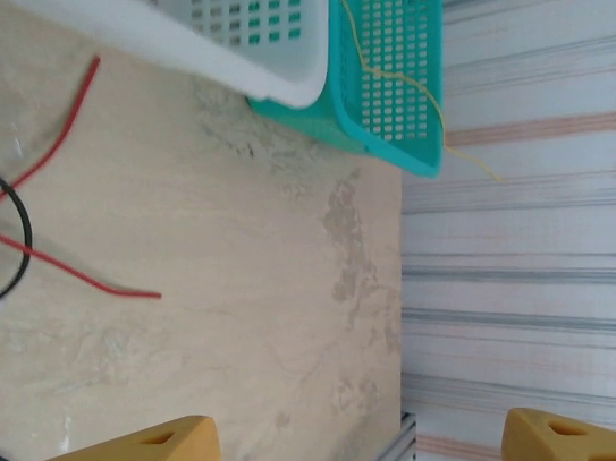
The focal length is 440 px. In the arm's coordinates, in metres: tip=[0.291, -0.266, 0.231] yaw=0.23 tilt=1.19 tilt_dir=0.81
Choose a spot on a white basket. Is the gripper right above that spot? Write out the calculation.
White basket: pixel (262, 48)
Spot straight below the gripper: left of the image
Error right in the image ≈ 0.132 m
Error up in the image ≈ 0.190 m
Image right, in the arm's axes = (cos(yaw), sin(yaw)) = (cos(0.23), sin(0.23)) = (0.974, 0.228)
Image up, in the arm's axes = (-sin(yaw), cos(yaw)) = (-0.228, 0.974)
Move = error right × image right + error up × image up = 0.132 × (0.974, 0.228) + 0.190 × (-0.228, 0.974) = (0.085, 0.215) m
New position = tip + move = (0.291, -0.266) + (0.085, 0.215) = (0.376, -0.051) m
Length of the move = √(0.085² + 0.215²) = 0.231 m
Lined up (within 0.02 m)? 0.231 ≥ 0.02, so no
